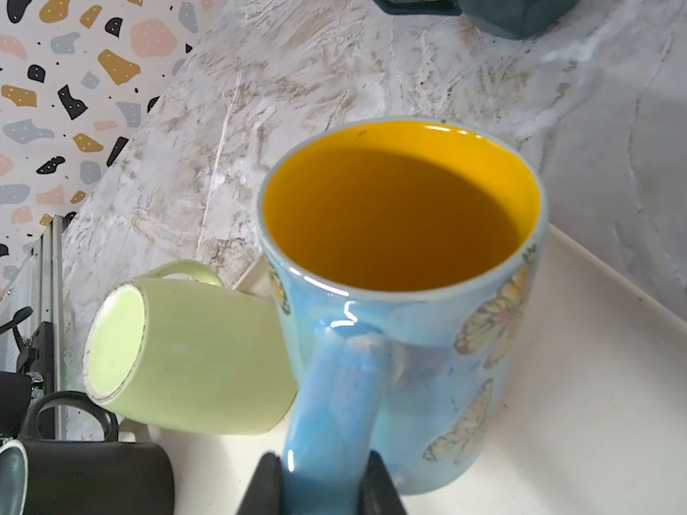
The camera is separated from the spot at (322, 463) by 0.082 m.
Seen from the camera, the spot at (149, 54) lies at a depth of 0.586 m.
Of the spot at (272, 400) and the spot at (176, 139), the one farther from the camera is the spot at (176, 139).
The spot at (370, 22) lies at roughly 0.343 m from the camera.
The picture puts the spot at (461, 9) at a depth of 0.247 m.
